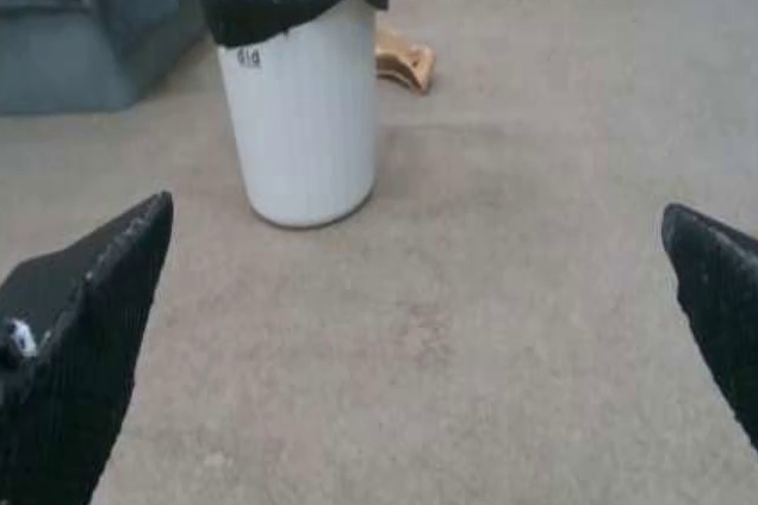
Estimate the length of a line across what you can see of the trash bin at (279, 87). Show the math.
Actual span ≈ 19.5 cm
Edges: (226, 97), (374, 70)
Span in the image = √((374 - 226)² + (97 - 70)²) = 150 px
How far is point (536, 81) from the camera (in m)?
1.10
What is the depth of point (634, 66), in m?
1.11
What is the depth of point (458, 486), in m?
0.49
